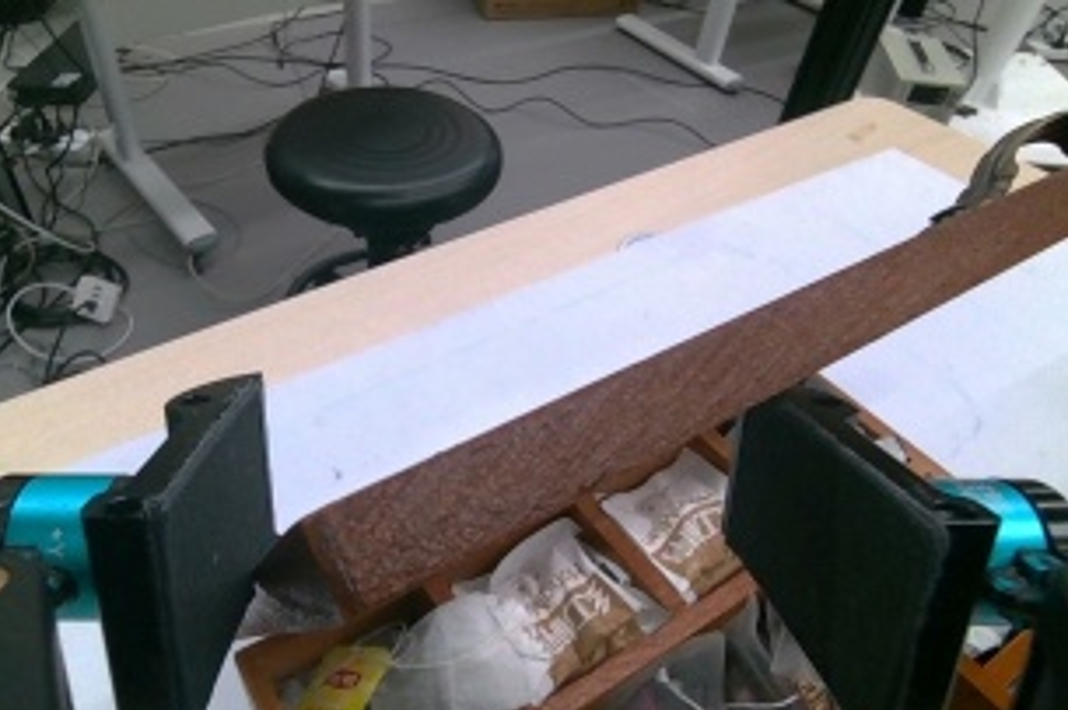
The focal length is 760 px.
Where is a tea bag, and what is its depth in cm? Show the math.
Location: (667, 512)
Edges: (653, 480), (733, 568)
Size in the image = √((733 - 653)² + (568 - 480)²) = 119 px
True size ≈ 4.3 cm
Distance from the camera = focal length · true size / size in the image = 760 · 4.3 / 119 = 27.5 cm
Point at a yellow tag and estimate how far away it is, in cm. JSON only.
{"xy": [355, 666], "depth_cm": 23.6}
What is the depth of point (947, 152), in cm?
58.1
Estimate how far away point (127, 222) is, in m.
1.617
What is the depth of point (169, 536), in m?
0.076
